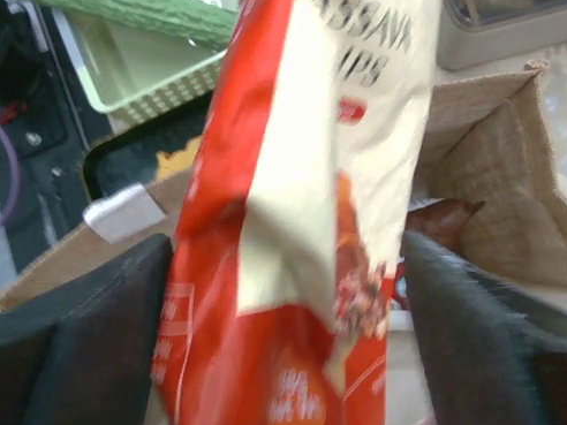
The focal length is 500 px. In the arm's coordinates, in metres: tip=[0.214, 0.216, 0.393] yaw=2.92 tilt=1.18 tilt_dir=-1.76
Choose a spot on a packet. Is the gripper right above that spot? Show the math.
Packet: at (269, 358)
Where the gripper would land: (287, 247)
Error right in the picture: about -0.003 m
Error up in the picture: about -0.031 m
Picture right, in the arm's axes = (cos(yaw), sin(yaw)) = (cos(2.92), sin(2.92)) = (-0.976, 0.220)
Picture up, in the arm's axes = (-sin(yaw), cos(yaw)) = (-0.220, -0.976)
Move = error right * picture right + error up * picture up = -0.003 * (-0.976, 0.220) + (-0.031) * (-0.220, -0.976) = (0.010, 0.030) m
New position = tip + move = (0.214, 0.216) + (0.010, 0.030) = (0.224, 0.246) m
Distance to move = sqrt(0.010^2 + 0.030^2) = 0.032 m
Lined up (within 0.02 m)? 0.032 >= 0.02, so no
